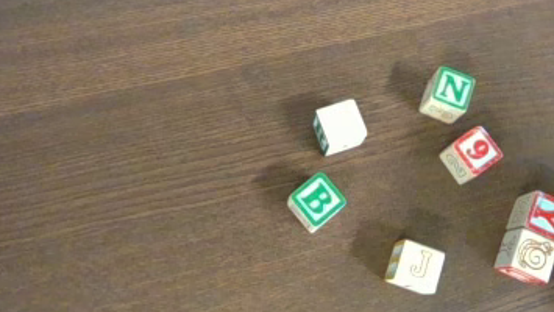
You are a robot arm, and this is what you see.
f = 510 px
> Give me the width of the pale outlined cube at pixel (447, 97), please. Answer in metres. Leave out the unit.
0.035
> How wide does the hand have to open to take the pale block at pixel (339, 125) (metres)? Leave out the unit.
0.035
